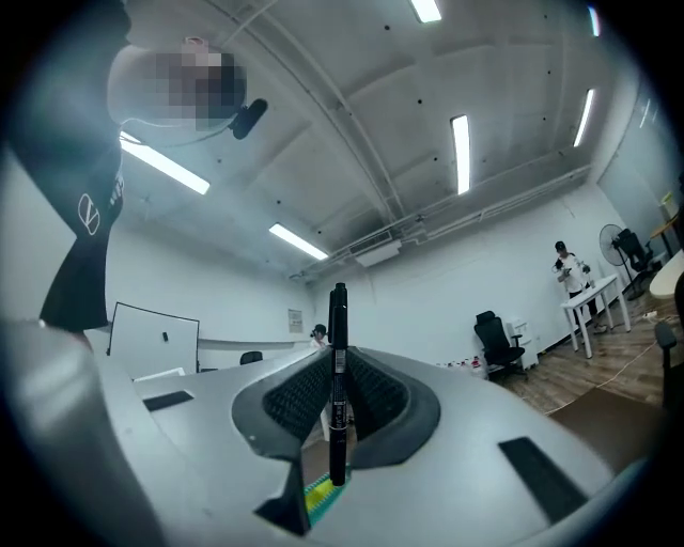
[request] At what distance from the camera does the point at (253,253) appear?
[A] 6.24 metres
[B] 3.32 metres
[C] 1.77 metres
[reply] B
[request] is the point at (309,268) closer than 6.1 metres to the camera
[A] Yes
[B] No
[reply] A
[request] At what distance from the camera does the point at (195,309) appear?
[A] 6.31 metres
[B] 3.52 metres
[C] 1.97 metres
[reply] C
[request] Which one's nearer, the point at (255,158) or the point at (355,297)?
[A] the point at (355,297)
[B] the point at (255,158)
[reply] B
